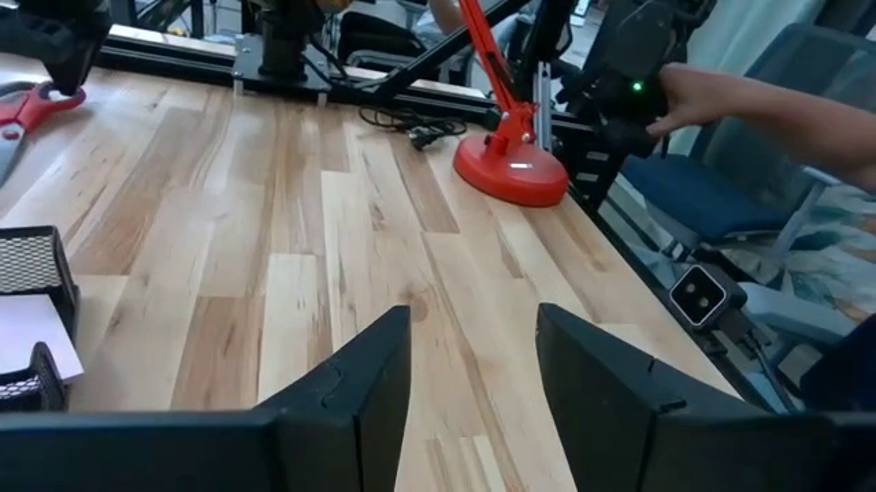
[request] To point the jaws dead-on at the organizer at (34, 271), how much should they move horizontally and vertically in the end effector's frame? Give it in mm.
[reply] left by 240 millimeters, then down by 41 millimeters
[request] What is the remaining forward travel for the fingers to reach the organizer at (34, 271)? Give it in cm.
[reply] roughly 13.1 centimeters
